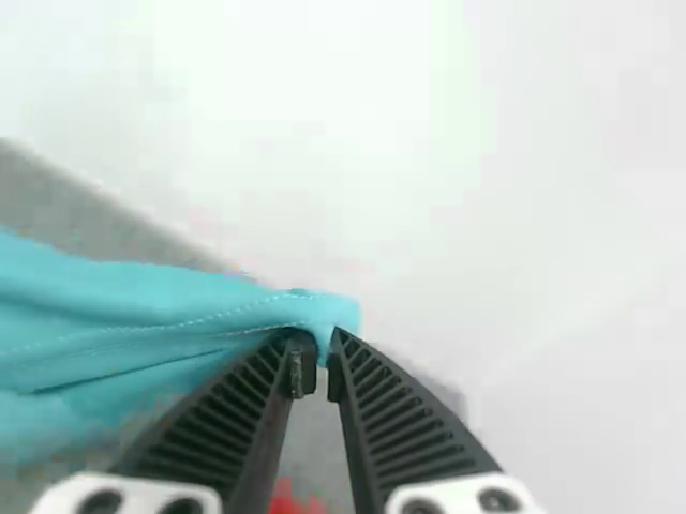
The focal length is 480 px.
Of the pair point (219,90) and point (434,490), the one farther out is point (219,90).
The camera sees point (232,39) at a depth of 0.45 m.
Going straight from point (417,239) to point (434,490) covers 0.51 m.
The distance between the lens and point (116,41) is 0.46 m.
The camera is separated from point (417,239) by 0.58 m.
